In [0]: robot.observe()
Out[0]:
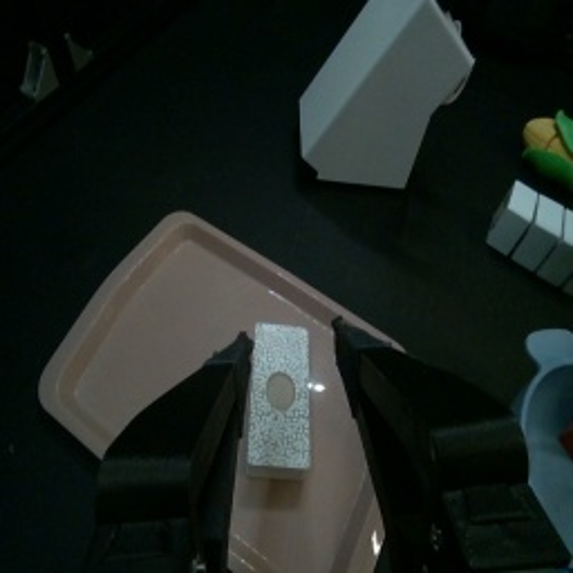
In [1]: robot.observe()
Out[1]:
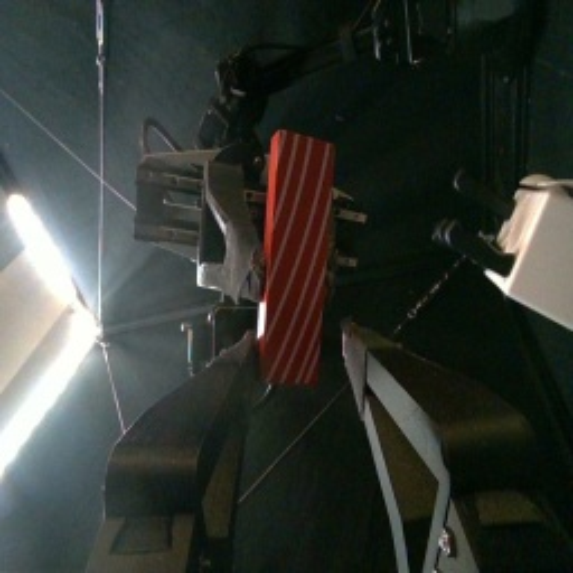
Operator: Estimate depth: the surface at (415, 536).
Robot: Close to 0.099 m.
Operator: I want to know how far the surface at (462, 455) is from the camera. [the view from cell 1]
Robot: Approximately 0.071 m.
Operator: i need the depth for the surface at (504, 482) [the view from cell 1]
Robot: Depth: 0.071 m.
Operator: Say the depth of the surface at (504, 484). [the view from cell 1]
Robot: I'd say 0.071 m.
